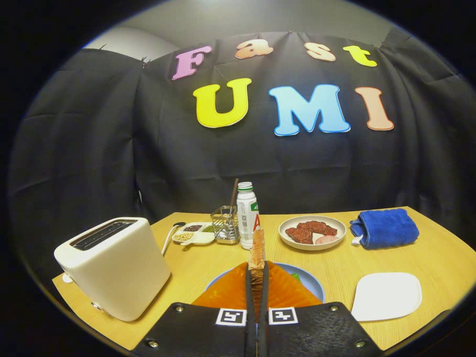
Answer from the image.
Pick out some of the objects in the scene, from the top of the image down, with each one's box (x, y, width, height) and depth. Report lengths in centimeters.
1. colorful letter: [193, 78, 58, 50]; 77.0 cm
2. colorful letter: [269, 84, 82, 52]; 64.3 cm
3. colorful letter: [355, 87, 39, 44]; 60.8 cm
4. white bottle: [236, 182, 24, 68]; 43.5 cm
5. metal wire basket: [211, 205, 29, 39]; 49.0 cm
6. blue towel: [350, 209, 69, 40]; 35.5 cm
7. white bowl: [279, 215, 68, 36]; 48.5 cm
8. brown meat piece: [297, 221, 40, 15]; 51.0 cm
9. white divided dish: [171, 222, 44, 23]; 51.8 cm
10. brown meat piece: [285, 228, 28, 16]; 47.5 cm
11. blue plate: [205, 263, 120, 40]; 27.3 cm

